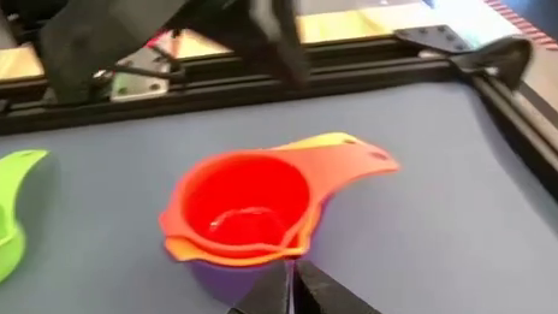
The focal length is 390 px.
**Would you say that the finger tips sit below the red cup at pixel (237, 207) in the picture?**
Yes.

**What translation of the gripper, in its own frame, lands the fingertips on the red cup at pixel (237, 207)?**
Left 2.4 centimetres, down 2.6 centimetres, forward 13.7 centimetres.

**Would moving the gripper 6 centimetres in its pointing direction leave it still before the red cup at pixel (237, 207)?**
Yes.

